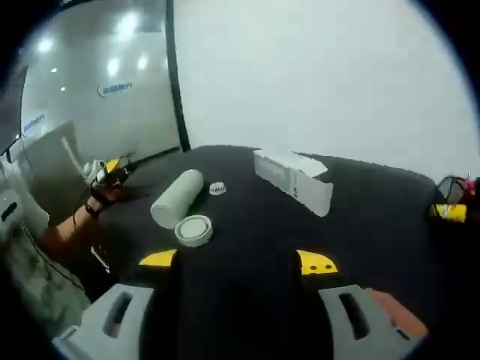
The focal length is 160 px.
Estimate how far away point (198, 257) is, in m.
0.199
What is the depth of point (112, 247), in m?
0.210
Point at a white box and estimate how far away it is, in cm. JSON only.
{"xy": [294, 180], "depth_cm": 29.0}
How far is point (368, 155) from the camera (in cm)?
41.4
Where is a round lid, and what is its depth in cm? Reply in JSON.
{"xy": [194, 229], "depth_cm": 23.2}
